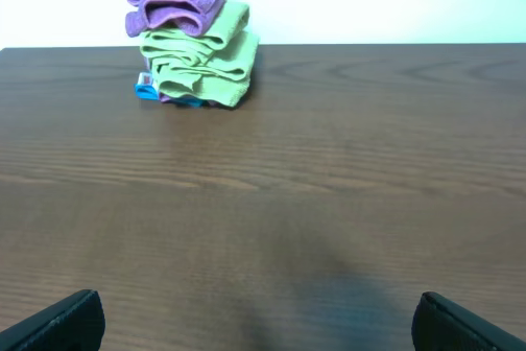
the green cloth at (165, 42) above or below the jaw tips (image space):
above
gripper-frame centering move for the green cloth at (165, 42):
10.8cm left; 5.1cm up
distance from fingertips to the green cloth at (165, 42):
38.7cm
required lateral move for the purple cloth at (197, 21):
left
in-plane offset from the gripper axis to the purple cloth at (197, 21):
6.5cm left; 7.4cm up
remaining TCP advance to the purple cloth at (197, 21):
35.7cm
